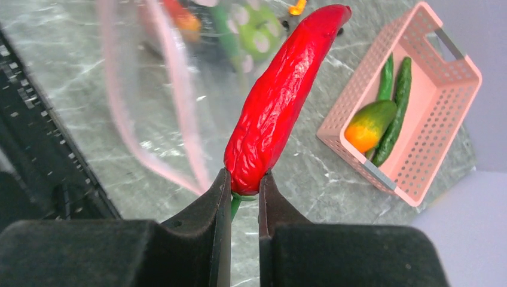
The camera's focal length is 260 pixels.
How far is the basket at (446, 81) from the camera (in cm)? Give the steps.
True span ≈ 21.6 cm
Edges: (358, 67), (457, 130)
Apparent span = sqrt((457 - 358)^2 + (130 - 67)^2) = 117 px
Depth = focal length * true span / apparent span = 260 * 21.6 / 117 = 48.0 cm
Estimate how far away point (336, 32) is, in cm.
15.5
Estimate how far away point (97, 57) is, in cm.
34.4
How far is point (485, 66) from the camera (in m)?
0.518
